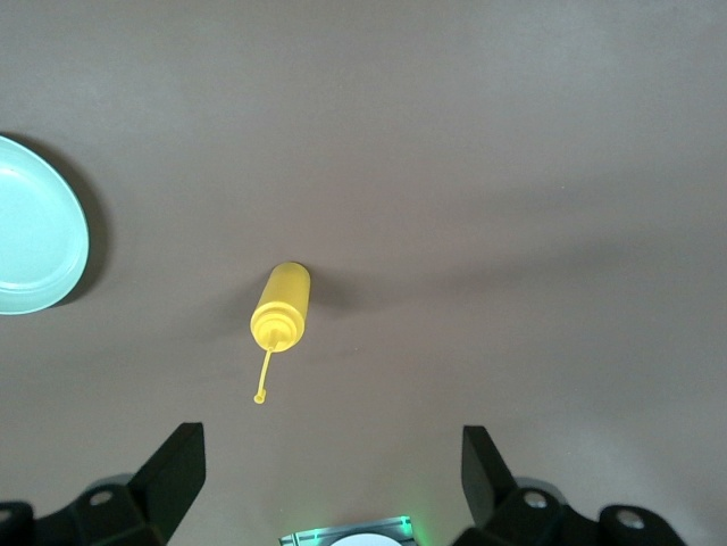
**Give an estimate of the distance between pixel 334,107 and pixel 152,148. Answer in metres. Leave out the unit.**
0.200

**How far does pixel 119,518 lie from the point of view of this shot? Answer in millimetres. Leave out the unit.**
99

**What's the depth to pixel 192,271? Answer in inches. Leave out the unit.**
20.3

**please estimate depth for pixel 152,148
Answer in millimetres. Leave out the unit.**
469

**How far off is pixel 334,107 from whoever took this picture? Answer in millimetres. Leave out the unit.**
467

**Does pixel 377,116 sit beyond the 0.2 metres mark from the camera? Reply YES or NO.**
YES

